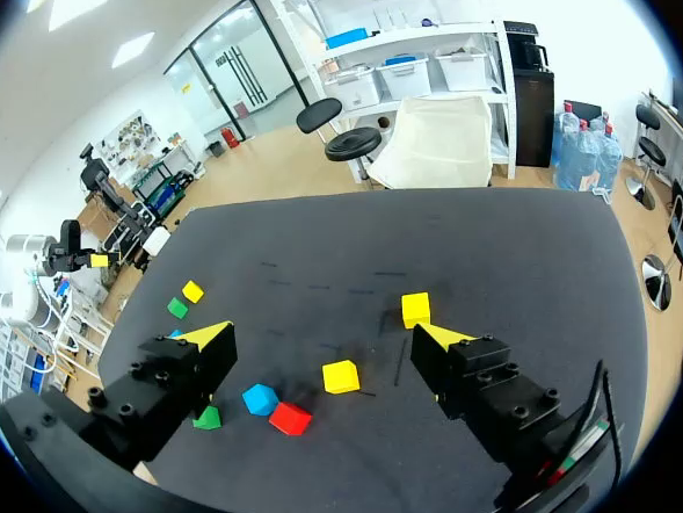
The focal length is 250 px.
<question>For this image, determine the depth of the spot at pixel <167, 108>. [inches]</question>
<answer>Approximately 127 inches.</answer>
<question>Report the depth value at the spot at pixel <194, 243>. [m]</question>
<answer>That's 0.59 metres.</answer>
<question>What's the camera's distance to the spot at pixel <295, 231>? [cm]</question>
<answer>46 centimetres.</answer>
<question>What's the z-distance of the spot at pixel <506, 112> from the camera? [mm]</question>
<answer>987 millimetres or so.</answer>
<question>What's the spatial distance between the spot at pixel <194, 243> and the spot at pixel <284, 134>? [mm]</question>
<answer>About 3388 millimetres.</answer>
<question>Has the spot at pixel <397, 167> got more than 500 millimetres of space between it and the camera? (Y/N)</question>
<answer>Y</answer>
